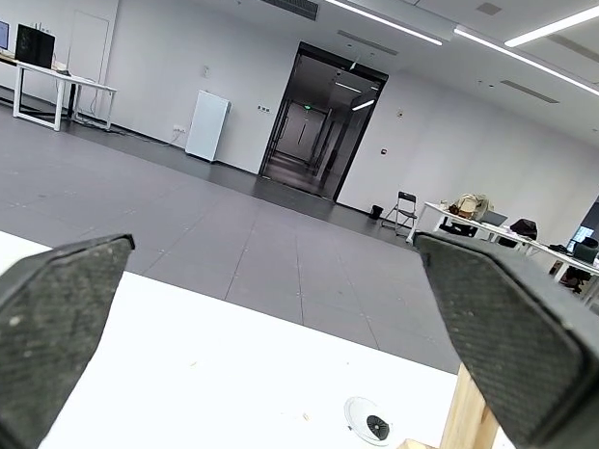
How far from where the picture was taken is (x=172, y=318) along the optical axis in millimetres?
370

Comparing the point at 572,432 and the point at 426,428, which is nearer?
the point at 572,432

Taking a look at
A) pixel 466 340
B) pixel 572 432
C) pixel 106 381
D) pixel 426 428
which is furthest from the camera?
pixel 426 428

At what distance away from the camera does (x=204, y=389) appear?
0.295 meters

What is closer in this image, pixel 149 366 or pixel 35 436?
pixel 35 436

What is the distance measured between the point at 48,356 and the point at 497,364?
93 mm

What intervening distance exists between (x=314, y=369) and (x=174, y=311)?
201mm

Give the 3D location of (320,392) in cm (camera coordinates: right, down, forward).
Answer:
(2.5, 20.2, 34.7)

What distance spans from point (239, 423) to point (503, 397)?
0.284 meters

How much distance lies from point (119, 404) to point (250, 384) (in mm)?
127

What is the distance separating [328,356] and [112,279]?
1.266 ft

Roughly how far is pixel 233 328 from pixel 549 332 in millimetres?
388

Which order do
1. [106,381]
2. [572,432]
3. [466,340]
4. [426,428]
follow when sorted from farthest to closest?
1. [426,428]
2. [106,381]
3. [466,340]
4. [572,432]

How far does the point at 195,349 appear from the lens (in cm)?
33.9

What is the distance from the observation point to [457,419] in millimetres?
254

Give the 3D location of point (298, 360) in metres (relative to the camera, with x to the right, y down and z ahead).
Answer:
(-0.002, 0.180, 0.381)

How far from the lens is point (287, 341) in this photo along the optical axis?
409mm

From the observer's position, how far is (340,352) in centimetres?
43.0

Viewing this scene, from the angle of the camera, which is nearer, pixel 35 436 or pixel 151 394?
pixel 35 436

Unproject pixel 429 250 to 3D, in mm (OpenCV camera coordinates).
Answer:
(38, 7, 86)

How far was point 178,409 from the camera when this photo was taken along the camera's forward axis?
0.268 meters

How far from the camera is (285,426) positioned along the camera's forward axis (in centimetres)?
29.0

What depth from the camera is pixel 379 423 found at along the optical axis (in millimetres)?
336
